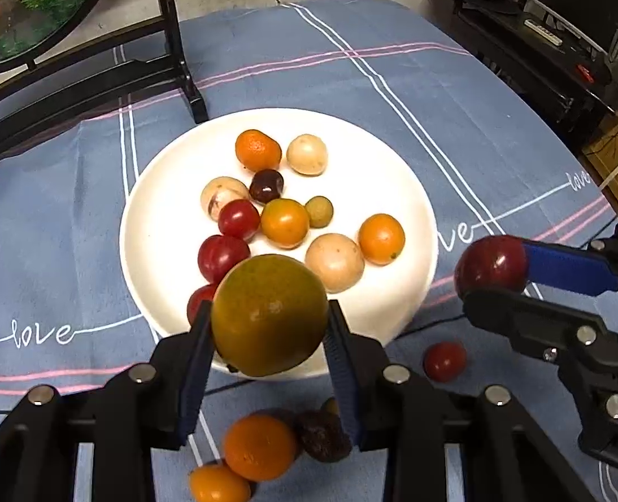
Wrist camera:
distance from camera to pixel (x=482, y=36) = 88 cm
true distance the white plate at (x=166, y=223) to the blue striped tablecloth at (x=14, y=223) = 19 cm
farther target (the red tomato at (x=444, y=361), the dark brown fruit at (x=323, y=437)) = the red tomato
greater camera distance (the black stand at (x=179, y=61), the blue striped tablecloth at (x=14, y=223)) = the black stand
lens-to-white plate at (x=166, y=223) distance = 27 cm
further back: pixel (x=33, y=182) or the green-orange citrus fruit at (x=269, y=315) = pixel (x=33, y=182)
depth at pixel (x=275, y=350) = 10 cm
